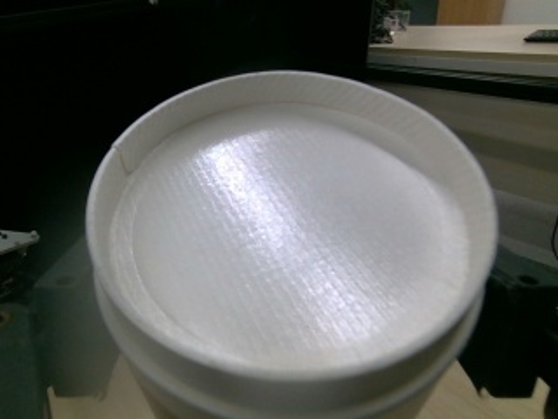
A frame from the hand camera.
Query: Which sits in front relative to the camera, the spot at (504,166) or the spot at (23,236)?
Result: the spot at (23,236)
Query: Which sits in front relative to the camera, the spot at (462,379) or the spot at (494,98)?
Result: the spot at (462,379)
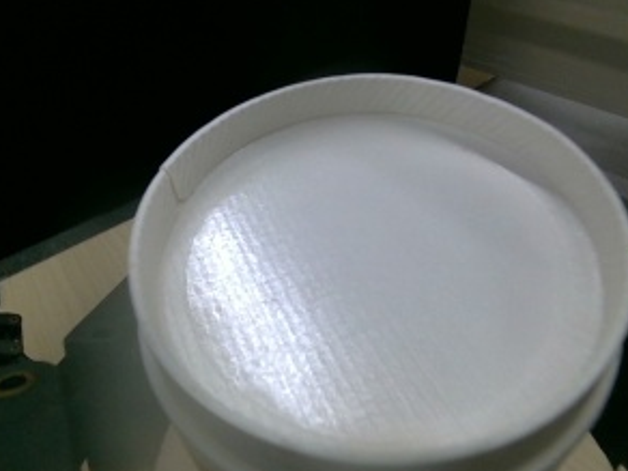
Query: Which sits in front relative to the camera, the spot at (349,67) or the spot at (616,140)?
Result: the spot at (349,67)
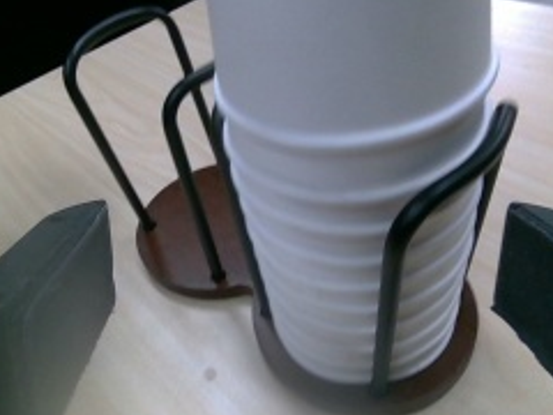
Query: Which sits in front relative to the camera, the spot at (162,33) or the spot at (199,183)?
Result: the spot at (199,183)
